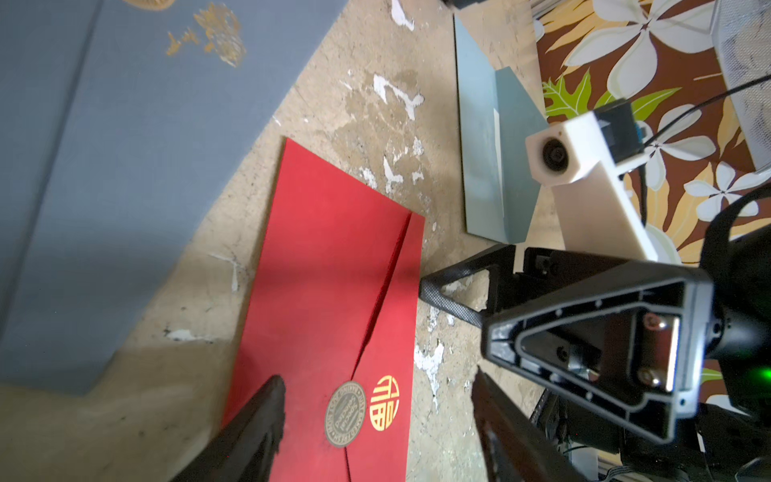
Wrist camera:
Prompt: I need to point straight at the round seal seen at <346, 409>. How much left/right, how much up/down? Answer in a sentence.
Response: Slide 18 millimeters to the left and 41 millimeters down.

Prompt: Give the lateral move that would center the gripper on the red envelope seen at <333, 305>. Answer in a sentence.
Response: I'd say 24 millimeters to the left.

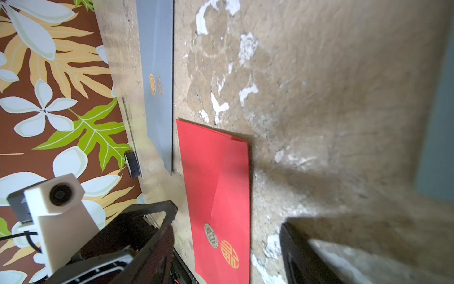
Prompt: I need to point straight at the envelope seen at <215, 158>. How much left/right, how much up/down? Answer in a sentence.
Response: Slide 9 millimeters to the left and 21 millimeters up.

